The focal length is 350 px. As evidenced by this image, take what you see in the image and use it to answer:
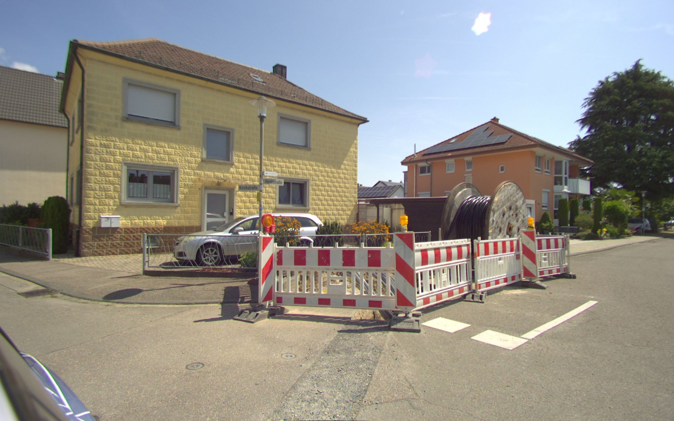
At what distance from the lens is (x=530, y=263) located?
7.87 metres

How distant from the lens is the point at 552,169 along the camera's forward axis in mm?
29710

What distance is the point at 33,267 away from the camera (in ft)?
32.2

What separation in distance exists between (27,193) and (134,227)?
44.1 feet

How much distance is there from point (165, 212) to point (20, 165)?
13985 mm

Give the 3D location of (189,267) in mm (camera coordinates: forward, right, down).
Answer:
(9944, -4047, 1603)

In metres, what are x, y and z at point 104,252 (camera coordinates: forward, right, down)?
(11.76, -7.65, 1.40)

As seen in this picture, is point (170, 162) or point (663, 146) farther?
point (663, 146)

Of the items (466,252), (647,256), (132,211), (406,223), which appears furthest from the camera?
(406,223)

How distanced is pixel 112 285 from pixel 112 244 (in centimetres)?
522

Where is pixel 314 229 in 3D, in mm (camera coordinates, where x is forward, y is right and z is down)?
(11430, -573, 635)

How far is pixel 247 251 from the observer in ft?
33.5

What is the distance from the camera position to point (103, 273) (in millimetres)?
8823

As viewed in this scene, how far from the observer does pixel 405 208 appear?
1711 cm

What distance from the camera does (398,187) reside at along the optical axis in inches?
2291

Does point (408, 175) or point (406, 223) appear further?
point (408, 175)

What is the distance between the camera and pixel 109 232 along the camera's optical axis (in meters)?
11.9

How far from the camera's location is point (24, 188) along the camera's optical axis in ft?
66.6

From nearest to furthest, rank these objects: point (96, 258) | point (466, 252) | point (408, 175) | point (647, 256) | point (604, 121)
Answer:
point (466, 252) < point (96, 258) < point (647, 256) < point (408, 175) < point (604, 121)

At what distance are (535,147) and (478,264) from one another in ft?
77.8

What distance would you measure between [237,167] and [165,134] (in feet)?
9.77

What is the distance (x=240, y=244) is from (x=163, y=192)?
5.13m
